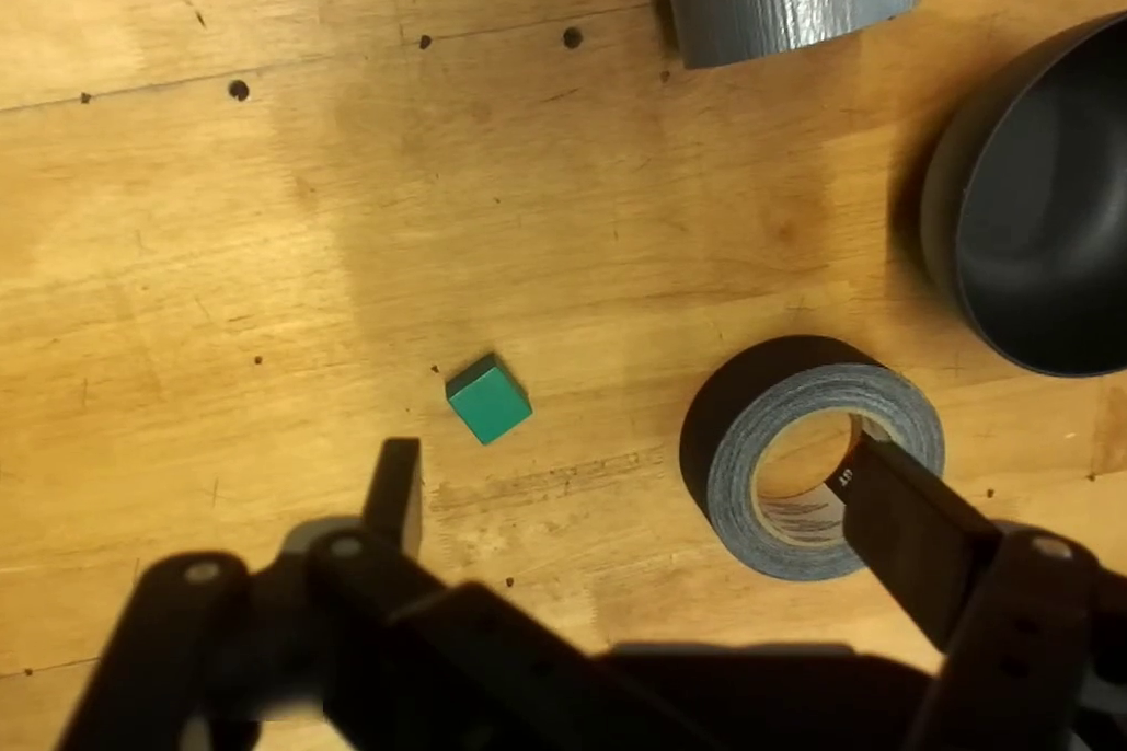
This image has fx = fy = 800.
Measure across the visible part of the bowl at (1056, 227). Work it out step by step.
Actual size ≈ 15.9 cm
Edges: (1053, 37), (1053, 376)
Size in the image = 376 − 37 = 339 px
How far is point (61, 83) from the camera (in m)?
0.37
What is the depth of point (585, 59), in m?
0.39
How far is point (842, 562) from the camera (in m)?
0.44
